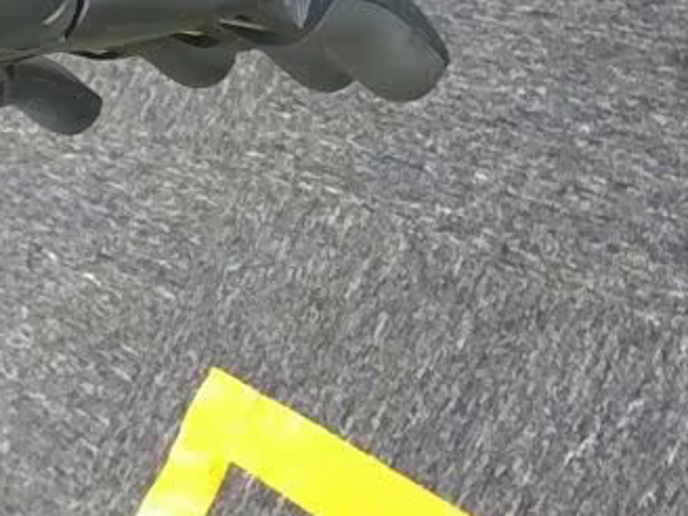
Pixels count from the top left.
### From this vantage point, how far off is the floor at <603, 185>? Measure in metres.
0.619 m.

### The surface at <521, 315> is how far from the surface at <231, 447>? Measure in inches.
9.2 in.

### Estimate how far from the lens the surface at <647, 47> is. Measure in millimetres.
635 mm.

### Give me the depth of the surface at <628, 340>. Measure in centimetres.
58.2 cm.

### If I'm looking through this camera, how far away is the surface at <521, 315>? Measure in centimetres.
61.6 cm.

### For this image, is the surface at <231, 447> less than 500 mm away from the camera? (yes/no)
No.

